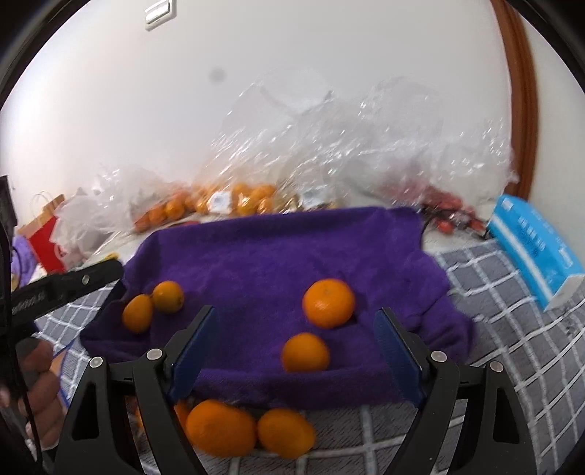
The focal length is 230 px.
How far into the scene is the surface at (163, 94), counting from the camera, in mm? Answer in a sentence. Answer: The surface at (163, 94) sits 338 millimetres from the camera.
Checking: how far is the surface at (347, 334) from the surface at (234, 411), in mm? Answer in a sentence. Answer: Taking depth into account, the surface at (347, 334) and the surface at (234, 411) are 105 millimetres apart.
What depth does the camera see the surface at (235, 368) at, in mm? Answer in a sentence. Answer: From the viewpoint of this photo, the surface at (235, 368) is 151 millimetres away.
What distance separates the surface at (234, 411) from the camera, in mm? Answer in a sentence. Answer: The picture puts the surface at (234, 411) at a depth of 101 millimetres.
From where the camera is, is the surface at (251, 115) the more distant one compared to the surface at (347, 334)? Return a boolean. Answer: true
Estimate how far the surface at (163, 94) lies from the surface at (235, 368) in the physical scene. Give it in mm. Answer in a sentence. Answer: The distance from the surface at (235, 368) to the surface at (163, 94) is 526 millimetres.
